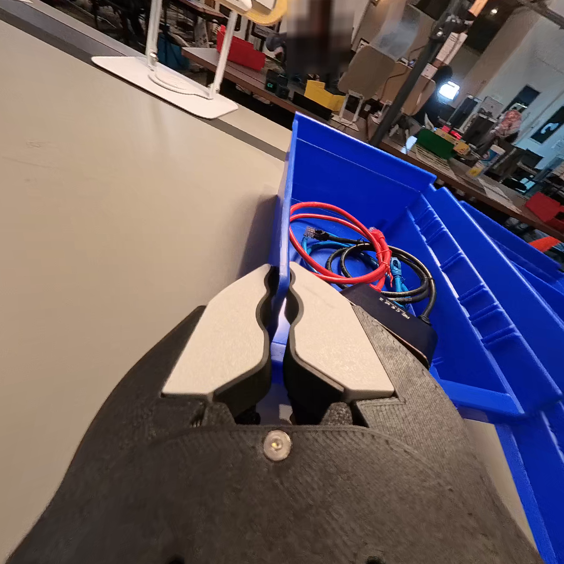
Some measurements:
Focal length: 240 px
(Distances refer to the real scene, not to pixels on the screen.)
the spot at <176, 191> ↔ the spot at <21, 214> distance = 13 centimeters
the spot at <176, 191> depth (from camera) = 28 centimeters
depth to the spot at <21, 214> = 19 centimeters
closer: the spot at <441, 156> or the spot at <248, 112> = the spot at <248, 112>
